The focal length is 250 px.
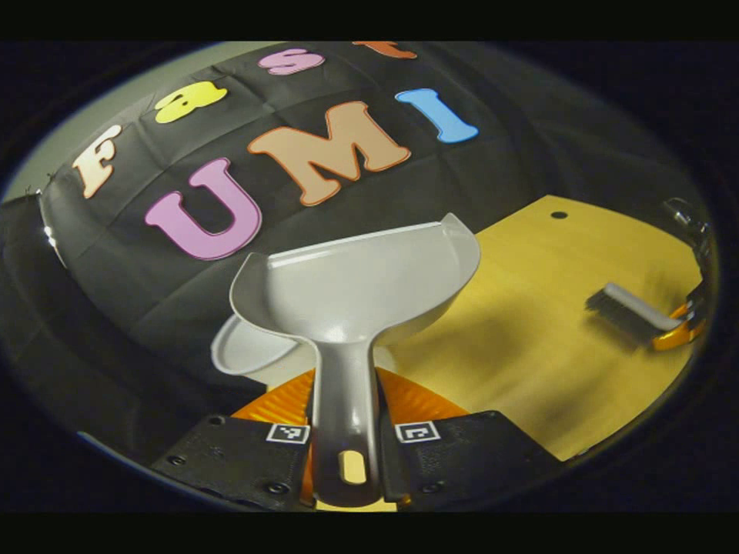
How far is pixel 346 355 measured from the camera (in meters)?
0.124

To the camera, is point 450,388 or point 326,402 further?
point 450,388

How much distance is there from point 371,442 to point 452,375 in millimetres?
359

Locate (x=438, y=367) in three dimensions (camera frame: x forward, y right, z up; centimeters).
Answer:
(40.8, 12.9, -18.7)

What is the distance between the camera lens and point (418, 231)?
220 mm

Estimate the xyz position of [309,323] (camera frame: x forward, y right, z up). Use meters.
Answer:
(0.179, -0.045, -0.041)

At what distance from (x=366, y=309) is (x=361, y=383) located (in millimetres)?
78

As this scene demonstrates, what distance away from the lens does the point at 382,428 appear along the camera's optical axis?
75 millimetres

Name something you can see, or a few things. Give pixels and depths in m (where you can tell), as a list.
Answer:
- grey dustpan (356, 281): 0.198 m
- broom (625, 308)
- garbage bin (245, 349)

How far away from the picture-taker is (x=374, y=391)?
9.8 cm

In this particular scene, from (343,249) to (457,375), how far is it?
0.324m

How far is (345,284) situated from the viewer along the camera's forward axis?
0.198 m

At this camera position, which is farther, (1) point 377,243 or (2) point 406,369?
(2) point 406,369

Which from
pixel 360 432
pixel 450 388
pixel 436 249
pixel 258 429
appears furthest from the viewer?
pixel 450 388

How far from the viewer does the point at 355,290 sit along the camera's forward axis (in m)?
0.193

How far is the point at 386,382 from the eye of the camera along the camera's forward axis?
0.112 m

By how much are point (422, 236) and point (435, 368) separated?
1.024 ft

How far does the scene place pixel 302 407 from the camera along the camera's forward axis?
0.087m
